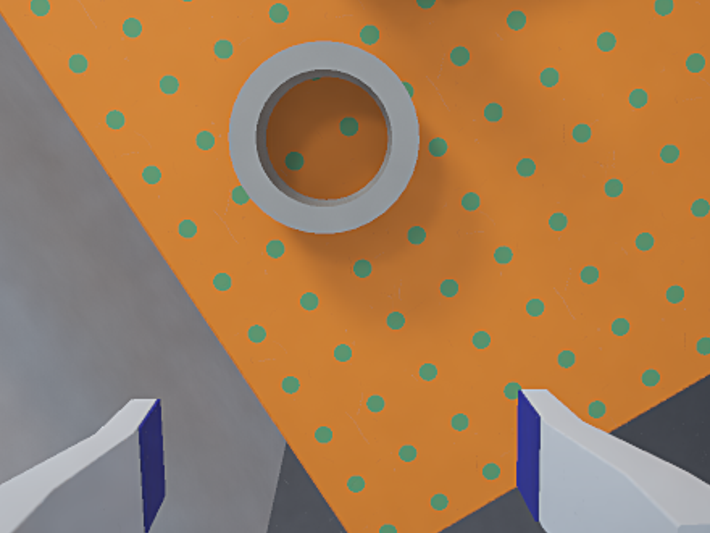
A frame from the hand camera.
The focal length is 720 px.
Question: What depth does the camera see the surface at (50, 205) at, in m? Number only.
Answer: 0.635

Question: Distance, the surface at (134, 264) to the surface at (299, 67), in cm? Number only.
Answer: 41.7

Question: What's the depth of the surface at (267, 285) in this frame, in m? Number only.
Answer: 0.459

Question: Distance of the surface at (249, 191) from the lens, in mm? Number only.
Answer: 401

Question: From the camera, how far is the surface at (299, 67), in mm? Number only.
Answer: 389

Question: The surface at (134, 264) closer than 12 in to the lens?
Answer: No

